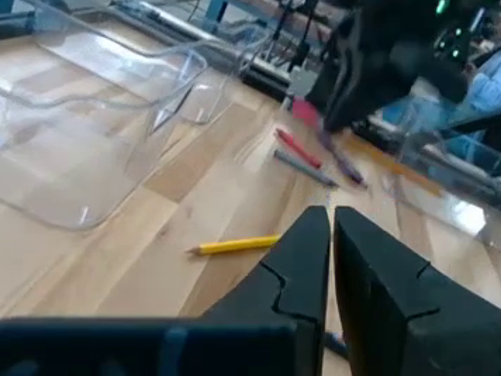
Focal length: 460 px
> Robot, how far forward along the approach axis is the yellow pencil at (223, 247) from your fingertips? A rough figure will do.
21 cm
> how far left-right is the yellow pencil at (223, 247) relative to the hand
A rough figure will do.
7 cm left
